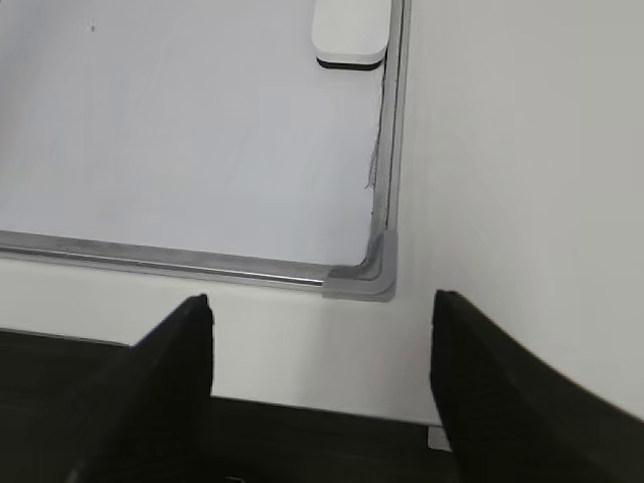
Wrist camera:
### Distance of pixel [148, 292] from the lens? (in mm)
336 mm

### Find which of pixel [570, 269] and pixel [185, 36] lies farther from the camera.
pixel [185, 36]

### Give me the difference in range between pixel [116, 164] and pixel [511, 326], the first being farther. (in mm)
59 mm

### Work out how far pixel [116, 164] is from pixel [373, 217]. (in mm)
199 mm

